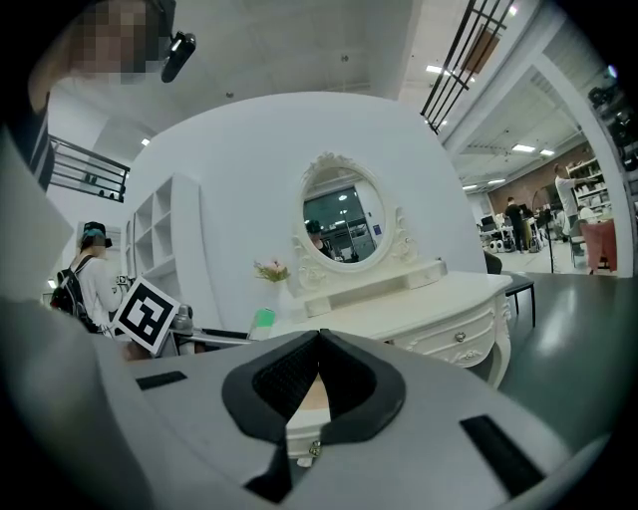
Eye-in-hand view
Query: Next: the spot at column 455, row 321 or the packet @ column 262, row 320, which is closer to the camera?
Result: Going with the packet @ column 262, row 320.
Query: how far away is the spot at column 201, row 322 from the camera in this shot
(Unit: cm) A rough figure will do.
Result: About 74 centimeters.
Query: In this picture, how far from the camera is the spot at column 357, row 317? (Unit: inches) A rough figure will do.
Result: That's 21 inches.
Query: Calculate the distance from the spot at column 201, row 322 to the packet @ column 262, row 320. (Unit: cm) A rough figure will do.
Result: Roughly 91 centimeters.
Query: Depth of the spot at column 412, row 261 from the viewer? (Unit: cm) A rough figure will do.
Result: Roughly 70 centimeters.
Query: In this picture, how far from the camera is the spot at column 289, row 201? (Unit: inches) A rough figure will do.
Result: Close to 33 inches.
